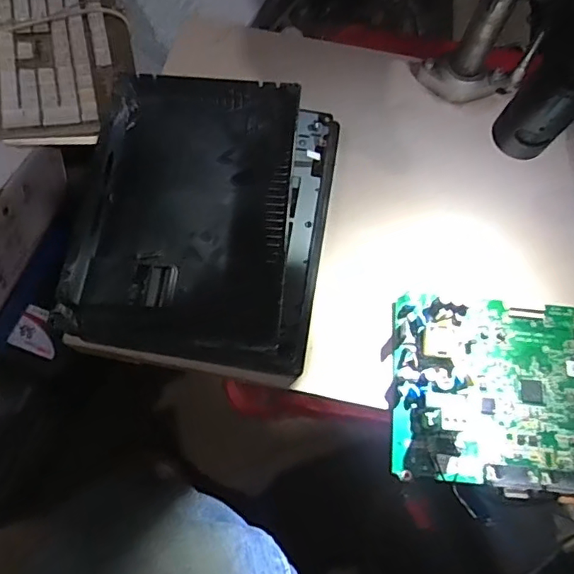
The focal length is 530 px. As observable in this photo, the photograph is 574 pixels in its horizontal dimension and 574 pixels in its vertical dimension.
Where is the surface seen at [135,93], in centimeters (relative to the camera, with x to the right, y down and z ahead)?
(-11.2, -14.4, 37.9)

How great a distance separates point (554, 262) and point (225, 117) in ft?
0.90

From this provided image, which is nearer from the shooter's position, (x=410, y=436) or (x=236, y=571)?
(x=236, y=571)

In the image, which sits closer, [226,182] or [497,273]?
[226,182]

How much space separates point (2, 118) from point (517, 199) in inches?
19.38

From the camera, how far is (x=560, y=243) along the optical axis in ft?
1.34

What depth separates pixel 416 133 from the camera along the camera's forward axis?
1.370ft

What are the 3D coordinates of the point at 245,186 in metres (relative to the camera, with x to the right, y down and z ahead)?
(-0.029, -0.071, 0.365)

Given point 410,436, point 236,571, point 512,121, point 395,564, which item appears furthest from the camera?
point 395,564

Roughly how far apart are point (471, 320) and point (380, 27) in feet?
2.12

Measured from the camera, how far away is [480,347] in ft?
1.19

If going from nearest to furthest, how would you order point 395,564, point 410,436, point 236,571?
point 236,571 → point 410,436 → point 395,564

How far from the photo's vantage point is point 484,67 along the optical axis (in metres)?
0.42

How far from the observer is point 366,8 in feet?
2.73

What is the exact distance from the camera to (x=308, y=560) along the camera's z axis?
762 millimetres

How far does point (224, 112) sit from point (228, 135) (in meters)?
0.02

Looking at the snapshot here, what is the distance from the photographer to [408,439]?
0.35 meters

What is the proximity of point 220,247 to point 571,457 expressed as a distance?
26.2 centimetres

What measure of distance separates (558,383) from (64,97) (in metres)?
0.53

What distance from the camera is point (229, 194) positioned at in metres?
0.36

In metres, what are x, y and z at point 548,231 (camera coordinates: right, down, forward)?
(0.205, -0.045, 0.411)

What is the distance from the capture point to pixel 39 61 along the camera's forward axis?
56.3 cm

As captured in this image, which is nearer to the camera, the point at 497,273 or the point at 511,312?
the point at 511,312
